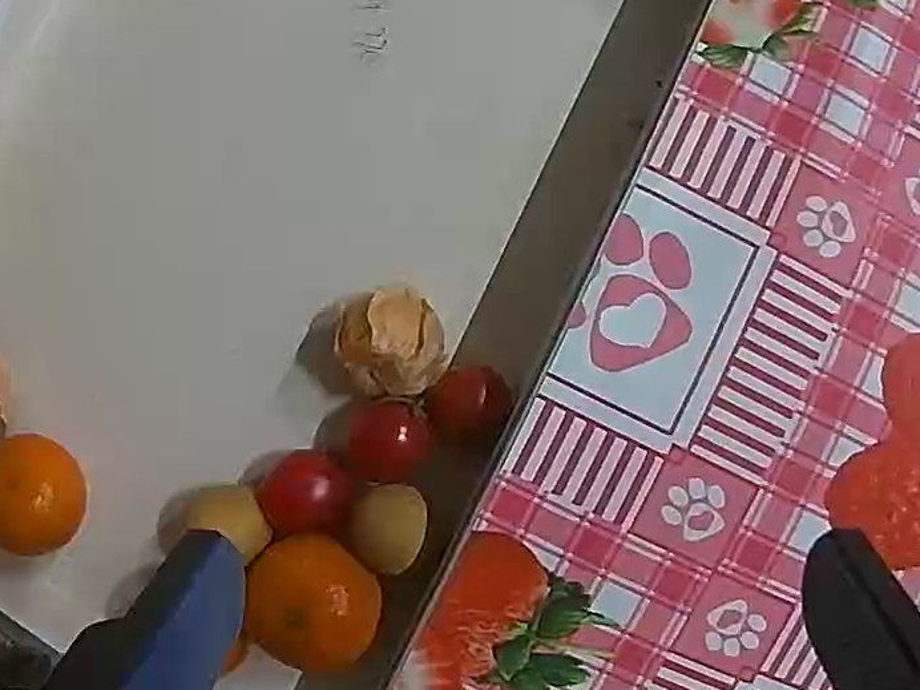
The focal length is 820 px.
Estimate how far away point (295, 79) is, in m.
0.24
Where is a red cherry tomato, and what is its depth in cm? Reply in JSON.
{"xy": [388, 434], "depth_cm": 21.5}
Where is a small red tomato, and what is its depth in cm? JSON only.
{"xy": [307, 493], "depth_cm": 21.6}
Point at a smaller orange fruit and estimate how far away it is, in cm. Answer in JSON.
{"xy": [25, 487], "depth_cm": 20.5}
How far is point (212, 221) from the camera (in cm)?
23.5
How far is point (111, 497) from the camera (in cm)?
23.2
